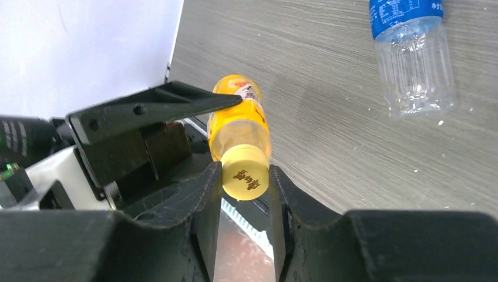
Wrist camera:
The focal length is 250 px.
Q1. Looking at the fingertips, which is closer: the yellow cap or the blue label?
A1. yellow cap

Q2. Determine whether the orange juice bottle is within 4 in of the end-effector fingertips. Reply YES or NO.
A2. YES

